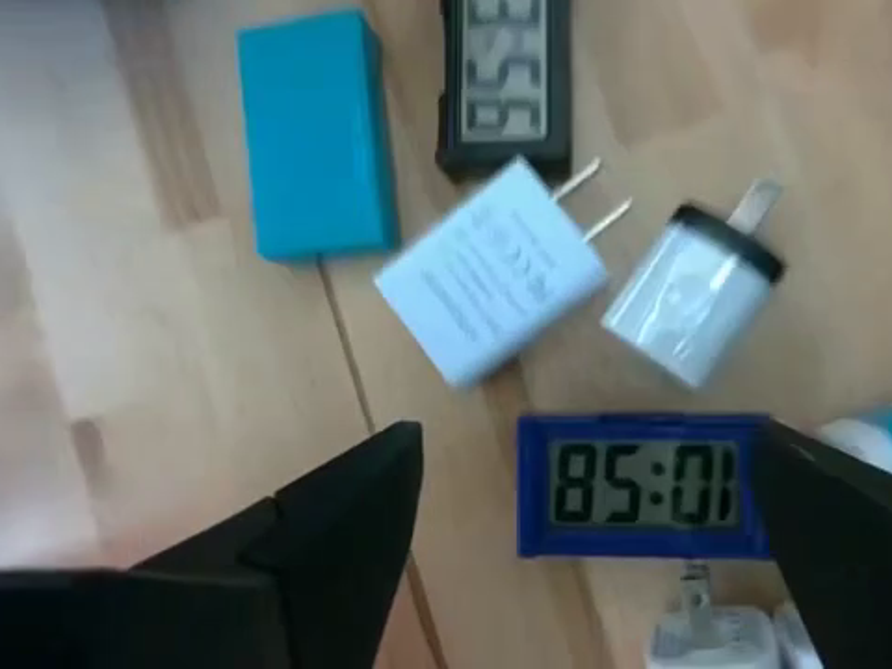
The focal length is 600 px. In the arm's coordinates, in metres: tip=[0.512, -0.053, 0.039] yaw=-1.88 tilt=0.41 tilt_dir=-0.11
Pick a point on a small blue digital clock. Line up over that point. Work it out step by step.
Small blue digital clock: at (642, 487)
Where the gripper would land: (592, 428)
Gap right in the picture ≈ 0.012 m
Gap up in the picture ≈ -0.013 m
Picture right, in the arm's axes = (cos(yaw), sin(yaw)) = (cos(-1.88), sin(-1.88)) = (-0.304, -0.953)
Picture up, in the arm's axes = (-sin(yaw), cos(yaw)) = (0.953, -0.304)
Move = gap right * picture right + gap up * picture up = 0.012 * (-0.304, -0.953) + (-0.013) * (0.953, -0.304) = (-0.016, -0.007) m
New position = tip + move = (0.512, -0.053) + (-0.016, -0.007) = (0.496, -0.060) m
Distance to move = sqrt((-0.016)^2 + (-0.007)^2) = 0.017 m
Lined up already (within 0.02 m)? 0.017 < 0.02, so yes
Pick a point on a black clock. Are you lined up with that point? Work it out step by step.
Black clock: at (504, 84)
Where the gripper would land: (592, 428)
Gap right in the picture ≈ -0.022 m
Gap up in the picture ≈ 0.088 m
Picture right, in the arm's axes = (cos(yaw), sin(yaw)) = (cos(-1.88), sin(-1.88)) = (-0.304, -0.953)
Picture up, in the arm's axes = (-sin(yaw), cos(yaw)) = (0.953, -0.304)
Move = gap right * picture right + gap up * picture up = -0.022 * (-0.304, -0.953) + 0.088 * (0.953, -0.304) = (0.091, -0.006) m
New position = tip + move = (0.512, -0.053) + (0.091, -0.006) = (0.603, -0.059) m
Distance to move = sqrt(0.091^2 + (-0.006)^2) = 0.091 m
Lined up (within 0.02 m)? 0.091 >= 0.02, so no
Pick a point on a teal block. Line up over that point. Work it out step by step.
Teal block: at (318, 134)
Where the gripper would land: (592, 428)
Gap right in the picture ≈ -0.069 m
Gap up in the picture ≈ 0.075 m
Picture right, in the arm's axes = (cos(yaw), sin(yaw)) = (cos(-1.88), sin(-1.88)) = (-0.304, -0.953)
Picture up, in the arm's axes = (-sin(yaw), cos(yaw)) = (0.953, -0.304)
Move = gap right * picture right + gap up * picture up = -0.069 * (-0.304, -0.953) + 0.075 * (0.953, -0.304) = (0.092, 0.043) m
New position = tip + move = (0.512, -0.053) + (0.092, 0.043) = (0.604, -0.010) m
Distance to move = sqrt(0.092^2 + 0.043^2) = 0.102 m
Lined up already (within 0.02 m)? 0.102 >= 0.02, so no
